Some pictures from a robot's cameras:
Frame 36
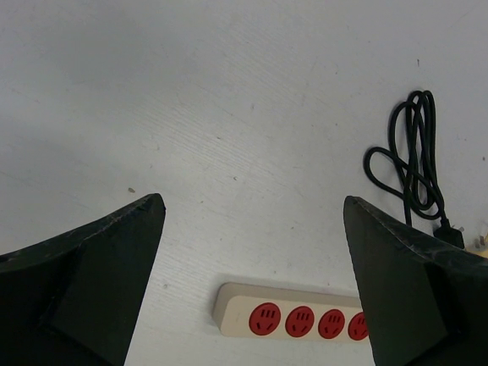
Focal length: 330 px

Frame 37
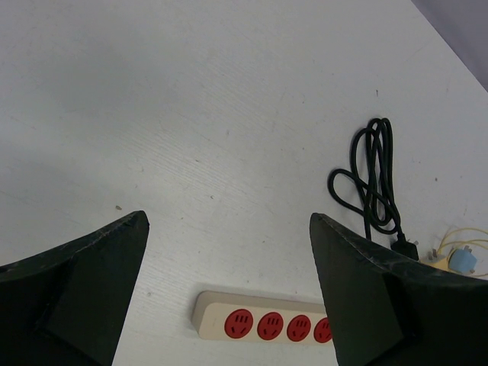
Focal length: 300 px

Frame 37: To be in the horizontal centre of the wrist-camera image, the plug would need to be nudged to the left.
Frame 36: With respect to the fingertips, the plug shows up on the right side of the frame.
